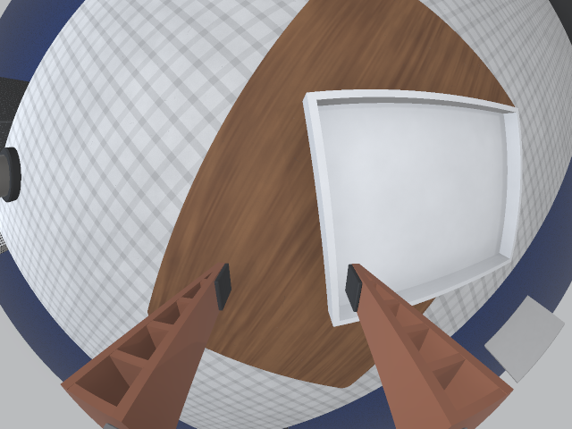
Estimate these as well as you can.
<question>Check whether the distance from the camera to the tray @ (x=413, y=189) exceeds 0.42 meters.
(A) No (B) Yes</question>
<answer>A</answer>
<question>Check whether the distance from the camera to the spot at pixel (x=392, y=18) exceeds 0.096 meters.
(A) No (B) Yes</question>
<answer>B</answer>
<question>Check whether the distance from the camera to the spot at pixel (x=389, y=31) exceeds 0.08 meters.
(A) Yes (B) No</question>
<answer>A</answer>
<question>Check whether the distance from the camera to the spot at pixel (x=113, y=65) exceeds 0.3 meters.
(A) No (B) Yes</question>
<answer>A</answer>
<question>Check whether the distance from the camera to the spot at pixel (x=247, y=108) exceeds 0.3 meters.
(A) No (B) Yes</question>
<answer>A</answer>
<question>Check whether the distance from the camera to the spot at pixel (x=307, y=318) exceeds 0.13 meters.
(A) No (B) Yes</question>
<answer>B</answer>
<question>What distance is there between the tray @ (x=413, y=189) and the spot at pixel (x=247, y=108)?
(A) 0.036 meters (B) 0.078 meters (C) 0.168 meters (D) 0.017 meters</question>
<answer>C</answer>
